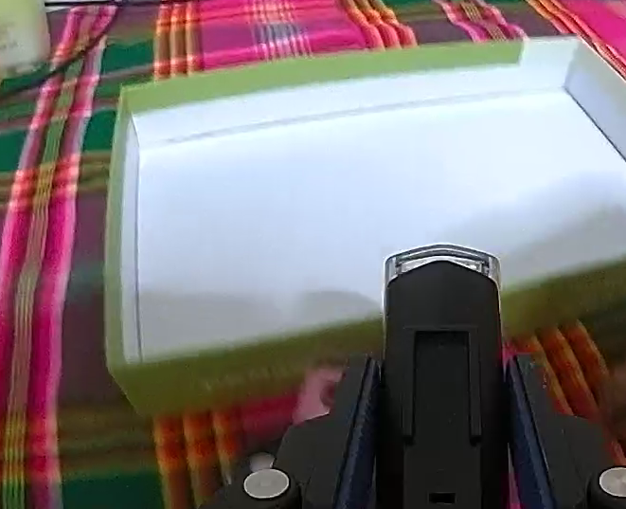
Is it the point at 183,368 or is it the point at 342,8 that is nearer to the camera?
the point at 183,368

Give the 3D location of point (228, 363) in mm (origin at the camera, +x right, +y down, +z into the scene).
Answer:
(-26, 32, 172)

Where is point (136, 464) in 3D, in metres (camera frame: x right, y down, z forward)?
(-0.060, 0.068, 0.178)

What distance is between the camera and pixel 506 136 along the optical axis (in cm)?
27.6

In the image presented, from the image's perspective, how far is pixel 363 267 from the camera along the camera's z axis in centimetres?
22.7

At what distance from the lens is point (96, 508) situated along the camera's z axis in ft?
0.553

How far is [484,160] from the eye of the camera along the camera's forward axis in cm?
26.6

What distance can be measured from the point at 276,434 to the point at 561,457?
118mm

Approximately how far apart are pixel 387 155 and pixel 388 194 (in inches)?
0.99

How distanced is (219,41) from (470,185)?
0.189 meters

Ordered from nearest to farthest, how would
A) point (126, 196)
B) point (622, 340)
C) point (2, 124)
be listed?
point (622, 340) → point (126, 196) → point (2, 124)

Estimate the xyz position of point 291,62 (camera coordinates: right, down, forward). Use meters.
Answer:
(-0.012, -0.089, 0.264)

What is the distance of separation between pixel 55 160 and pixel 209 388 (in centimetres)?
16.5

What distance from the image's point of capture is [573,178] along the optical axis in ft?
0.840

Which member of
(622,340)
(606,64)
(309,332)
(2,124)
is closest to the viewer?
(309,332)

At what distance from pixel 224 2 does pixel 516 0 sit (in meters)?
0.218

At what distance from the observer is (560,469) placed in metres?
0.078

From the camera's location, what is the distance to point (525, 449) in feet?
0.290

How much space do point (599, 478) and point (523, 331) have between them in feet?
0.428

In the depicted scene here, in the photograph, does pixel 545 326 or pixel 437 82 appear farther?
pixel 437 82

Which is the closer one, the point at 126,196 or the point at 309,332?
the point at 309,332

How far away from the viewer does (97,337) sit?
210 mm

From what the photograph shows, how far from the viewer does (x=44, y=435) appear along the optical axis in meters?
0.185
